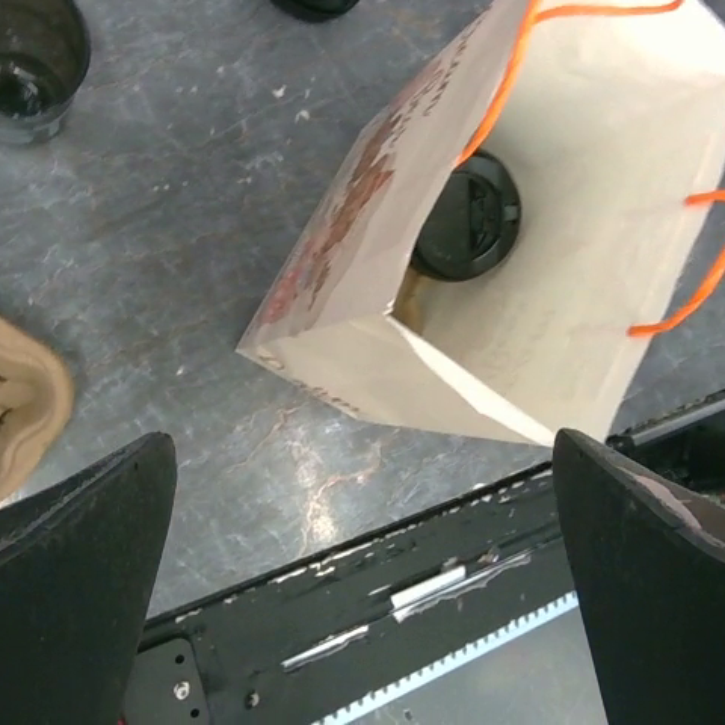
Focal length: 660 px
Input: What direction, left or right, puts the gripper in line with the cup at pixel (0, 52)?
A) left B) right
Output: A) left
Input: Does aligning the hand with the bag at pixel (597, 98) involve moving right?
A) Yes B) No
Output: A) Yes
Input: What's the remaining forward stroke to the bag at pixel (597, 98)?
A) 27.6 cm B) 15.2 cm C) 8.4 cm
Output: A) 27.6 cm
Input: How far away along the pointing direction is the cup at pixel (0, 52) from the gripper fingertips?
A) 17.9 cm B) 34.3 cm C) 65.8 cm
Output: B) 34.3 cm
